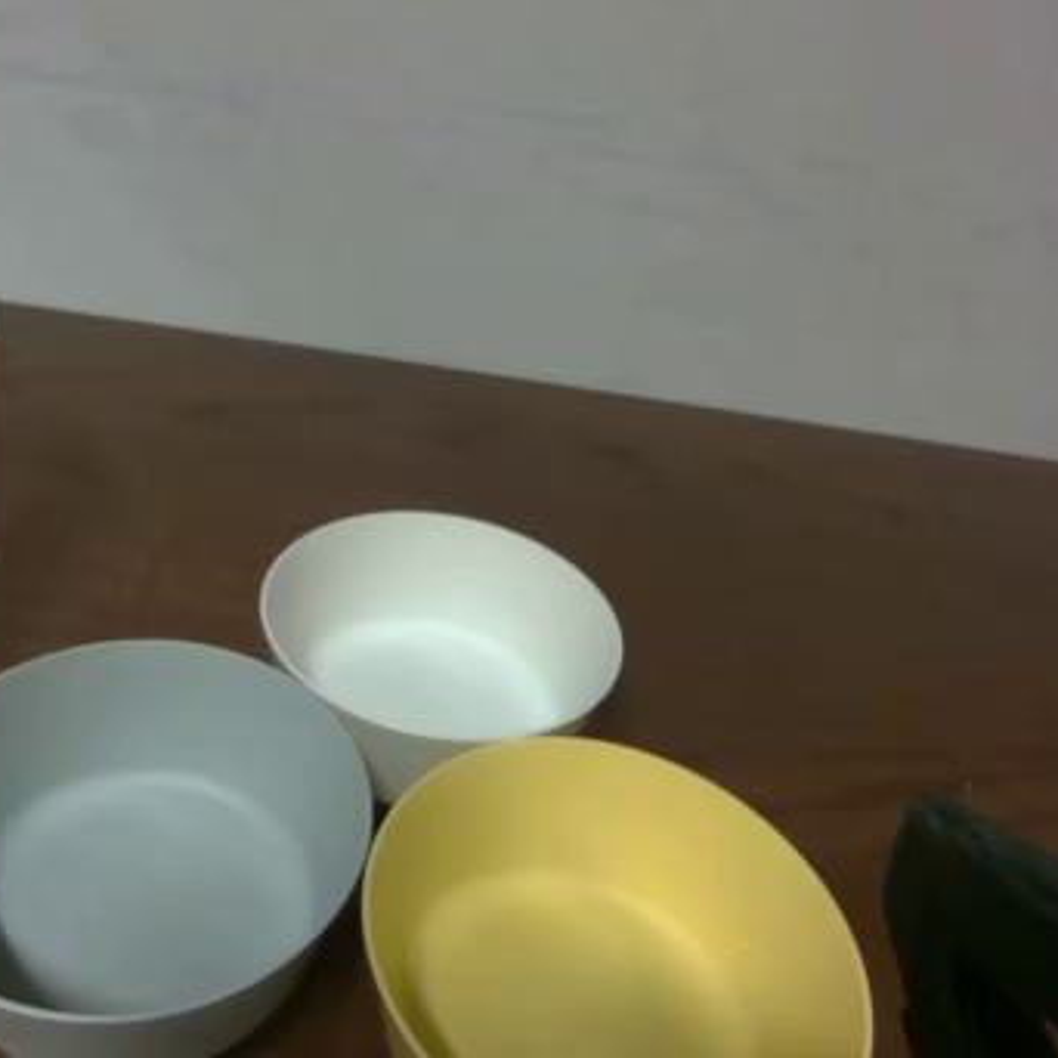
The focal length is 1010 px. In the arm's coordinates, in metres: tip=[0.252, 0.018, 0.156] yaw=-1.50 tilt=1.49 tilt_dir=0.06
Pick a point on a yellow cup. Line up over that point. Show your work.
Yellow cup: at (598, 917)
Going straight down, the gripper lands: below the picture
Error right in the picture: about 0.071 m
Error up in the picture: about 0.131 m
Picture right, in the arm's axes = (cos(yaw), sin(yaw)) = (cos(-1.50), sin(-1.50)) = (0.071, -0.997)
Picture up, in the arm's axes = (-sin(yaw), cos(yaw)) = (0.997, 0.071)
Move = error right * picture right + error up * picture up = 0.071 * (0.071, -0.997) + 0.131 * (0.997, 0.071) = (0.136, -0.061) m
Target = tip + move = (0.252, 0.018) + (0.136, -0.061) = (0.388, -0.043) m
Length of the move = sqrt(0.136^2 + (-0.061)^2) = 0.149 m
Already lined up (within 0.02 m)? 0.149 >= 0.02, so no
